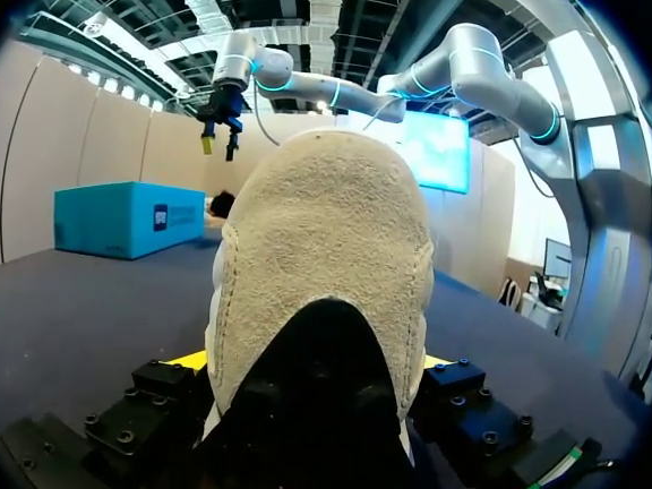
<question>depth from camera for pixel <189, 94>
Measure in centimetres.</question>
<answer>401 cm</answer>
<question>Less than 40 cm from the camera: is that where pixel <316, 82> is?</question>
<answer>no</answer>
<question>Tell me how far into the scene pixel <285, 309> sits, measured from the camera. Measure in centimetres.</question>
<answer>5 cm</answer>
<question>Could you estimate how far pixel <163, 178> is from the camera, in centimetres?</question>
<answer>201 cm</answer>
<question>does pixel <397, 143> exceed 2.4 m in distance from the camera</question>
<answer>no</answer>
